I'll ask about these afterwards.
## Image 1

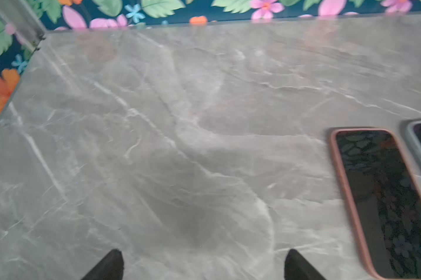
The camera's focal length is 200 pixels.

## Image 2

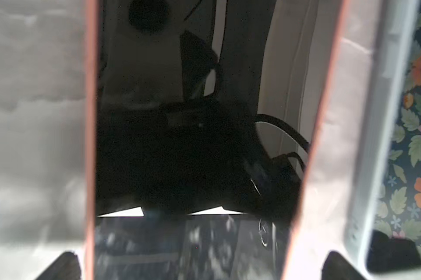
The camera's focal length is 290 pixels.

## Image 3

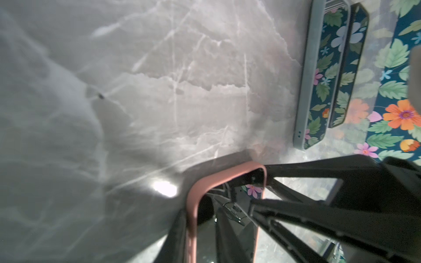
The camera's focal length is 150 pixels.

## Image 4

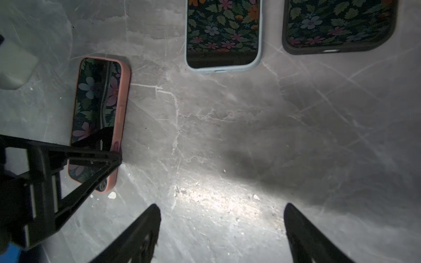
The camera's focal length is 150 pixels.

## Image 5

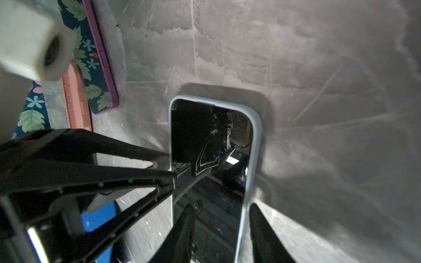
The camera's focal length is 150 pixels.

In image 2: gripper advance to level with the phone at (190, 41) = 3.1 centimeters.
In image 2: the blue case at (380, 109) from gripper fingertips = 8.4 centimeters.
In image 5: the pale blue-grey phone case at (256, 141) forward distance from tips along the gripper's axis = 1.8 centimeters.
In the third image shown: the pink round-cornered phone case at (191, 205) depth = 8.8 centimeters.
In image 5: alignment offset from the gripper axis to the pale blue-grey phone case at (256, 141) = Right by 2.4 centimeters / up by 3.8 centimeters.
